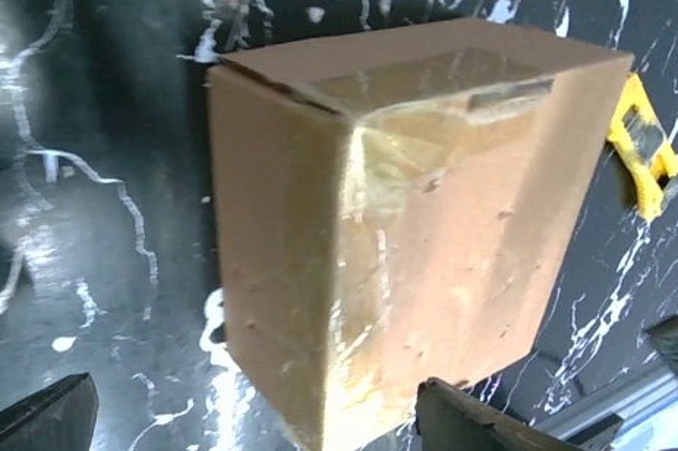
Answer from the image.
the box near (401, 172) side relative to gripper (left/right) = Right.
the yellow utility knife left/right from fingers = Right: 18.8cm.
